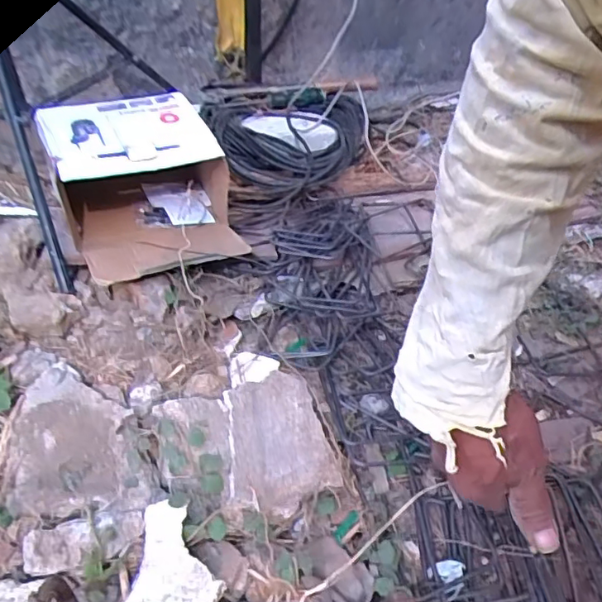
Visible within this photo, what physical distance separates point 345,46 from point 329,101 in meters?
0.169

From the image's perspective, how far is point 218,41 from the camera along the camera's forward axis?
3.465ft

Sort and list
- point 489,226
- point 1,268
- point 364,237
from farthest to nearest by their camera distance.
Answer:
1. point 364,237
2. point 1,268
3. point 489,226

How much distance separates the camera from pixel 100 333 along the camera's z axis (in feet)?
2.208

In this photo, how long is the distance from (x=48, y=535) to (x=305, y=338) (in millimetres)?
374

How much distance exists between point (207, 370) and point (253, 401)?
0.093 meters

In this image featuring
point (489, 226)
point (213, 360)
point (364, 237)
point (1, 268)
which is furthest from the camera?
point (364, 237)

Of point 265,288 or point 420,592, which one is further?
point 265,288

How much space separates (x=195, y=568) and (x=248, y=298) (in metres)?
0.390

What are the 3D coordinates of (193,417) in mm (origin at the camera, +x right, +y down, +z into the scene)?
(-108, 117, 552)

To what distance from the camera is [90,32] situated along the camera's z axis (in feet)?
3.209

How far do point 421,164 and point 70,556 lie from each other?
0.836m

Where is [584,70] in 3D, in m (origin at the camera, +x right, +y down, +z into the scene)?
(0.132, -0.108, 0.256)

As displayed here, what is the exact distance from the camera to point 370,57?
1221 millimetres

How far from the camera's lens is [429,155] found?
105.6 centimetres

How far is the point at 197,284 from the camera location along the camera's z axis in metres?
0.757

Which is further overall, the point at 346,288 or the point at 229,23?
the point at 229,23

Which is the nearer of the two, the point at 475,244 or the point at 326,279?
the point at 475,244

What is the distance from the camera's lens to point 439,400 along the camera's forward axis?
357 millimetres

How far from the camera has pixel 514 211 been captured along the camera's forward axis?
0.296 metres

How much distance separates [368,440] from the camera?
61.1 cm

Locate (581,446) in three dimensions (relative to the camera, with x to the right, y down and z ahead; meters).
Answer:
(0.316, 0.164, 0.618)

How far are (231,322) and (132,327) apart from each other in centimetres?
12.9
